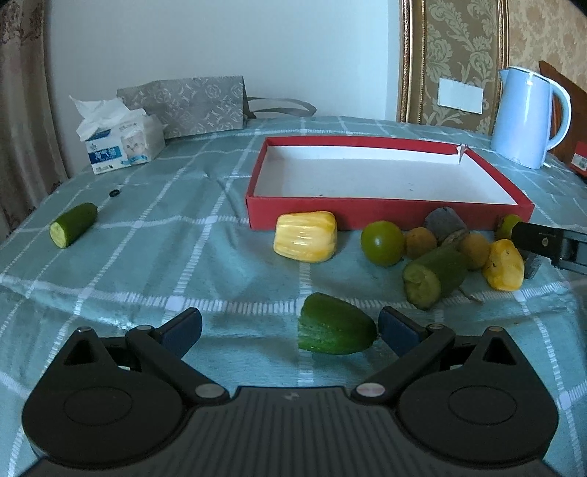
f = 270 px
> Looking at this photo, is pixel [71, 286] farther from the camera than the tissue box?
No.
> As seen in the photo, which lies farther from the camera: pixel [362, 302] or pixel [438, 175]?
Pixel [438, 175].
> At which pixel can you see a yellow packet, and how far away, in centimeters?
No yellow packet in this image.
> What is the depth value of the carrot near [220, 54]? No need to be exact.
Can't see any carrot.
